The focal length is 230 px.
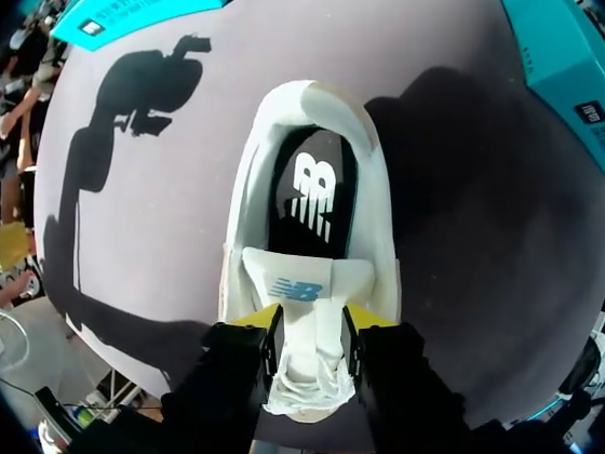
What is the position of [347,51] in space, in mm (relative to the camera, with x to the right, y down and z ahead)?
(42, -172, 171)

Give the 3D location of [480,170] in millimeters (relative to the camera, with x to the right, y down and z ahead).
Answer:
(179, -57, 173)

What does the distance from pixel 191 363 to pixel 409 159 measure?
358mm

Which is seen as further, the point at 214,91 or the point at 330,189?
the point at 214,91

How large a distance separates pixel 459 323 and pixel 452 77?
0.897 feet

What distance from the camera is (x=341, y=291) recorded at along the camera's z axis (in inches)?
4.07

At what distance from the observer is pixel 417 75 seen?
0.167 metres

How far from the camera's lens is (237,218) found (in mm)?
122

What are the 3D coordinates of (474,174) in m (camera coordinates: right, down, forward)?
(0.171, -0.052, 0.175)

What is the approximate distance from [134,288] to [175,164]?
0.177m

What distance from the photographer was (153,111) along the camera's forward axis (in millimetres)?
201

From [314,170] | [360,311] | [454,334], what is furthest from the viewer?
[454,334]

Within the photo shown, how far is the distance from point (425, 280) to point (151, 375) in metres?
0.442

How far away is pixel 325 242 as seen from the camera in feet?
0.517

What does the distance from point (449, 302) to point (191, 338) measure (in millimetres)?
304

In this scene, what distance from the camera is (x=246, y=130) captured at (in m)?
0.194

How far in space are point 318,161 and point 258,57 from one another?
14.2 cm

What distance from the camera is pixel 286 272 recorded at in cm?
10.1

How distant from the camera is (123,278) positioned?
239mm

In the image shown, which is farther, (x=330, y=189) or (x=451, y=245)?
(x=451, y=245)

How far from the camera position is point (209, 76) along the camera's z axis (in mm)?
189

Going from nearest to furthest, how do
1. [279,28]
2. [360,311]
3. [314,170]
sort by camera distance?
[360,311]
[314,170]
[279,28]

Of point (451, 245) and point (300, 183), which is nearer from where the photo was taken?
point (300, 183)
